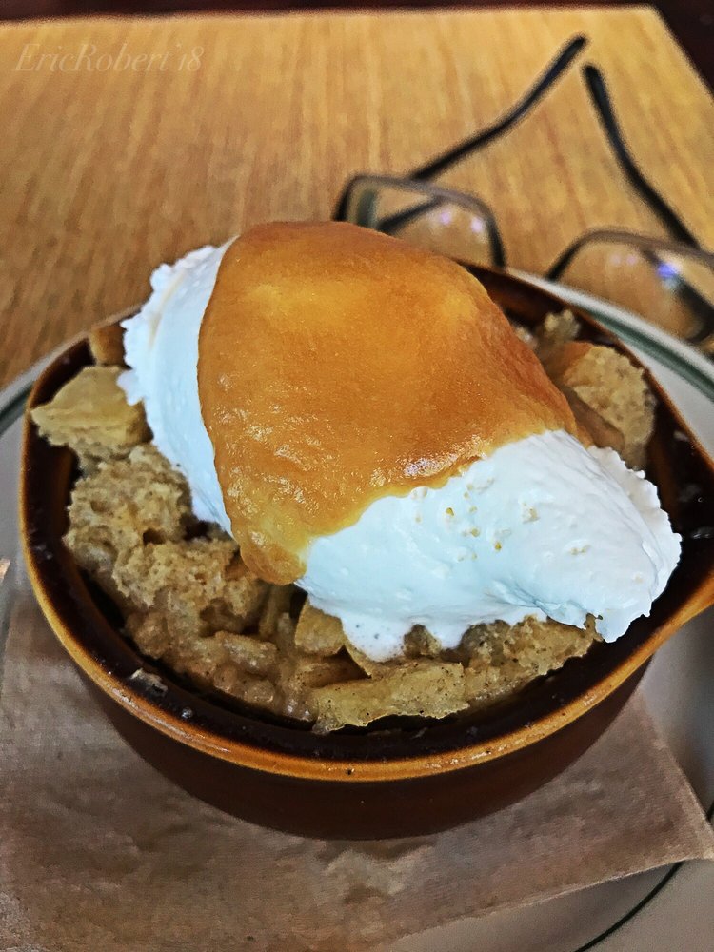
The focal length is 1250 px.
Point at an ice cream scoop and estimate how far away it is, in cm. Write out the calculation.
Position in the image: (387, 441)
Edge pixels: (155, 292), (650, 604)
Span in the image = √((650 - 155)² + (604 - 292)²) = 585 px
Real span ≈ 9.1 cm
Distance from the camera = focal length × real span / span in the image = 1250 × 9.1 / 585 = 19.4 cm
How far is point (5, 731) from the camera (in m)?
0.23
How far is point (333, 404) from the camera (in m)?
0.19
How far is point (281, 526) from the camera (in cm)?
19.4
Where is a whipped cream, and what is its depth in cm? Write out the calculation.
Position in the image: (427, 535)
Edge pixels: (119, 379), (648, 604)
Span in the image = √((648 - 119)² + (604 - 379)²) = 575 px
Real span ≈ 8.9 cm
Distance from the camera = focal length × real span / span in the image = 1250 × 8.9 / 575 = 19.3 cm
